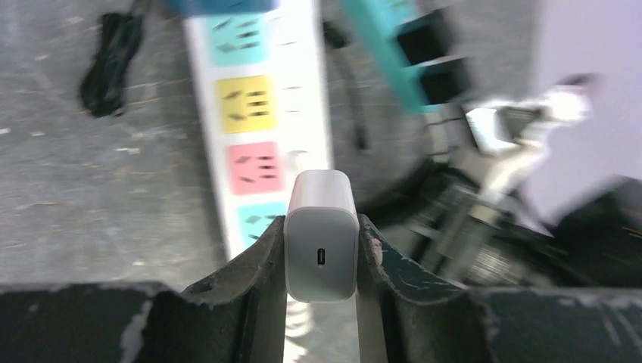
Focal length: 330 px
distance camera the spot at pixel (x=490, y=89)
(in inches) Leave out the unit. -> 20.2
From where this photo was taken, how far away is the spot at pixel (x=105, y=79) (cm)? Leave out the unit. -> 19.9
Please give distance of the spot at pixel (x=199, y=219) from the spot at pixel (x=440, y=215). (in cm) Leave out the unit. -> 17.1
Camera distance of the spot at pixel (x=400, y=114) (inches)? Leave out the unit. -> 14.8
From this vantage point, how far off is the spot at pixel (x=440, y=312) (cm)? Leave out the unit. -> 4.3
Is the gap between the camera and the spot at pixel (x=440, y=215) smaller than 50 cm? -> yes
